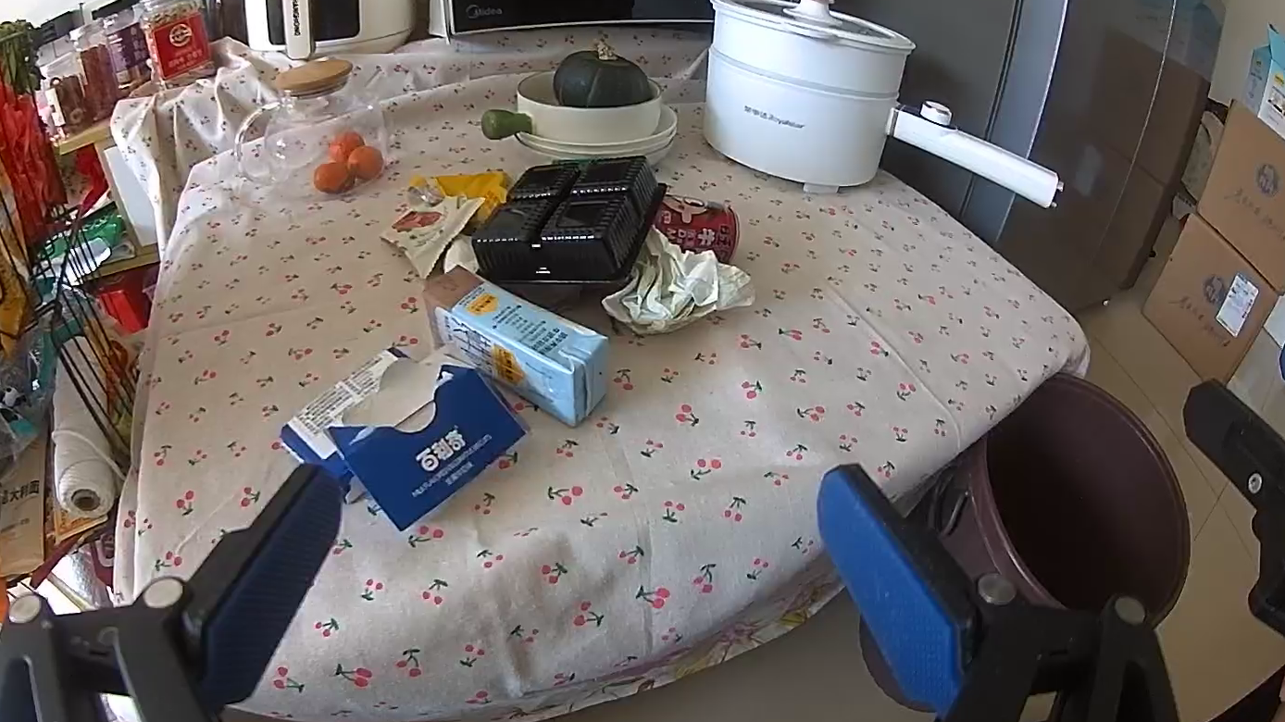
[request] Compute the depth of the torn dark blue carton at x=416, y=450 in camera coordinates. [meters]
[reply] 0.269 meters
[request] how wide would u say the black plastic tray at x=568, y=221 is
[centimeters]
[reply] 11.7 centimeters
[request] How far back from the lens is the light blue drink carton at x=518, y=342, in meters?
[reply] 0.312 meters
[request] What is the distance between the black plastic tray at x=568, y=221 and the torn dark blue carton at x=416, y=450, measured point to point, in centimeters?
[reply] 16.7 centimeters
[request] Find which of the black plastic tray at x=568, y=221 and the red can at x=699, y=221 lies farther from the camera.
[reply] the red can
